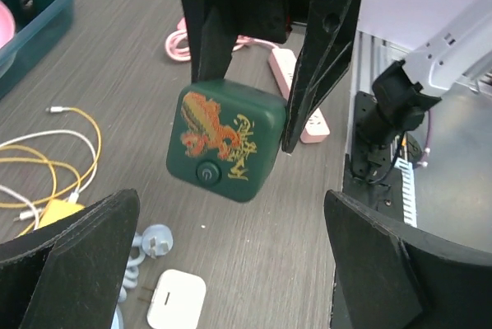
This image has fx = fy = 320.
How far is the dark green adapter from me, looking through this camera (mm)? No need to be exact.
169
